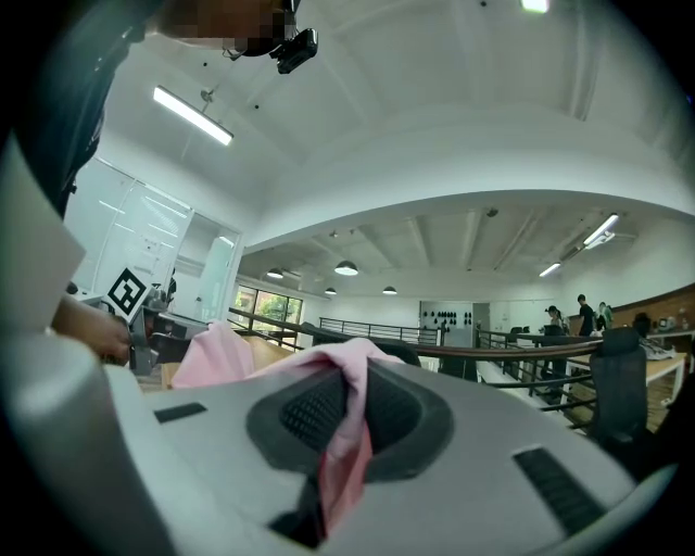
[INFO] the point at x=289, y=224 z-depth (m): 2.2
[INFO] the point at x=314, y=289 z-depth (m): 6.9
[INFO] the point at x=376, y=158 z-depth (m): 1.8
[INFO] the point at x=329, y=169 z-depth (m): 2.2
